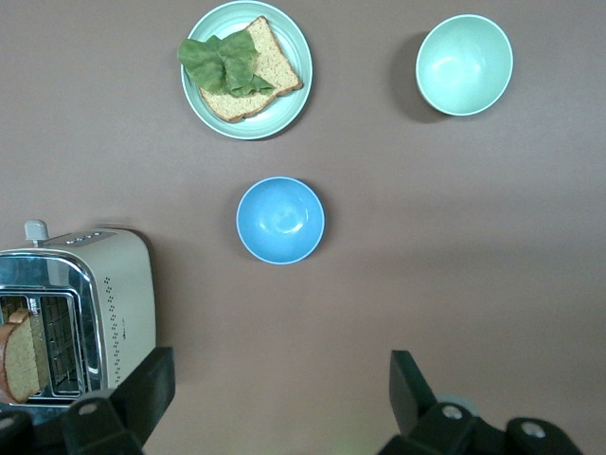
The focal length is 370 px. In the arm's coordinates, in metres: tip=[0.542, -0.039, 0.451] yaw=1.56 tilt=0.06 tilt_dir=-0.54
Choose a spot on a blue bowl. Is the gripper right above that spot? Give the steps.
Blue bowl: pixel (280, 212)
Going straight down, the gripper lands at: (307, 233)
Error right in the image ≈ -0.043 m
Error up in the image ≈ 0.033 m
Image right, in the arm's axes = (cos(yaw), sin(yaw)) = (cos(1.56), sin(1.56)) = (0.011, 1.000)
Image up, in the arm's axes = (-sin(yaw), cos(yaw)) = (-1.000, 0.011)
Move = error right × image right + error up × image up = -0.043 × (0.011, 1.000) + 0.033 × (-1.000, 0.011) = (-0.033, -0.043) m
Goal = tip + move = (0.542, -0.039) + (-0.033, -0.043) = (0.509, -0.082) m
Length of the move = √((-0.033)² + (-0.043)²) = 0.054 m
Lined up (within 0.02 m)? 0.054 ≥ 0.02, so no
